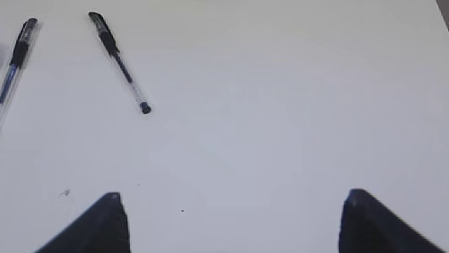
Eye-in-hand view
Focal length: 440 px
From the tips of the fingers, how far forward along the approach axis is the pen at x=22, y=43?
Approximately 13.4 in
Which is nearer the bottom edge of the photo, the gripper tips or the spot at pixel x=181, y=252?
The spot at pixel x=181, y=252
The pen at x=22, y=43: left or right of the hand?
Left
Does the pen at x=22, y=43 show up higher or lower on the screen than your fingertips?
Higher
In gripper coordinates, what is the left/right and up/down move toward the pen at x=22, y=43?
8.1 in to the left and 1.9 in down
